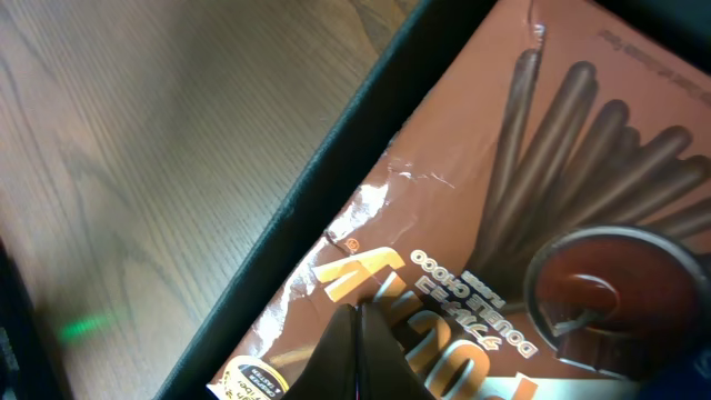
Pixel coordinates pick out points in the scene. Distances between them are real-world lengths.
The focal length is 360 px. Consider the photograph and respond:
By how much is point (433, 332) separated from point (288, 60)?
146 mm

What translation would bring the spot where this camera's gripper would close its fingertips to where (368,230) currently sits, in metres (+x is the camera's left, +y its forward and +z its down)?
(-0.004, 0.000, -0.026)

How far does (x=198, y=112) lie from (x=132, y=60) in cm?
8.0

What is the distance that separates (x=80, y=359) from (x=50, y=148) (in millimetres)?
184

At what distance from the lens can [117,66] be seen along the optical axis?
0.840 feet

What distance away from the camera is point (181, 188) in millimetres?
225

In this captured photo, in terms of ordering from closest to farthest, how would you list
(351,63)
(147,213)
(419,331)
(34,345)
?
(419,331)
(351,63)
(147,213)
(34,345)

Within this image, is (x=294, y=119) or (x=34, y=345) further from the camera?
(x=34, y=345)

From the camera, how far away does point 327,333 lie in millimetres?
74

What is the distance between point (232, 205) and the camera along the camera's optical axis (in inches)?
8.01

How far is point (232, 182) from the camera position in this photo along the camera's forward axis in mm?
203

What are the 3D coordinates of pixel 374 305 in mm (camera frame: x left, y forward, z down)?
(-6, 97, 29)

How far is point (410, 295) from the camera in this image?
92 millimetres

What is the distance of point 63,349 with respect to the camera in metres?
0.316

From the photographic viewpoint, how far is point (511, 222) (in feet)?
0.267

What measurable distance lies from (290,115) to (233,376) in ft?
0.389

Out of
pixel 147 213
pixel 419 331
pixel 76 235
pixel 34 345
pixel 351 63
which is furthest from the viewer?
pixel 34 345

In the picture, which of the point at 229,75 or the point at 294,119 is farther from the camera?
the point at 229,75

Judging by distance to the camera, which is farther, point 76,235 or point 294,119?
point 76,235

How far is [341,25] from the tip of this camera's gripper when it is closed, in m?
0.134

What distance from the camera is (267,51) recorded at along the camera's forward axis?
0.612ft

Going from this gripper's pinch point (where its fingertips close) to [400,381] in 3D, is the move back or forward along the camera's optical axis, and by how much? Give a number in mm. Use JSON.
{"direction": "back", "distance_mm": 38}

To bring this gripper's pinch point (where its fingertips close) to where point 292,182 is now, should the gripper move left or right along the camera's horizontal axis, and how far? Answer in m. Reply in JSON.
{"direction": "left", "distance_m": 0.030}

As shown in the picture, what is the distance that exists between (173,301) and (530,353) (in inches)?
8.73

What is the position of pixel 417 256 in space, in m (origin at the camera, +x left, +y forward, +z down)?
(-0.016, 0.091, 0.015)

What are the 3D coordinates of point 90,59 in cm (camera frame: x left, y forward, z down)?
(20.1, 27.4, -10.7)
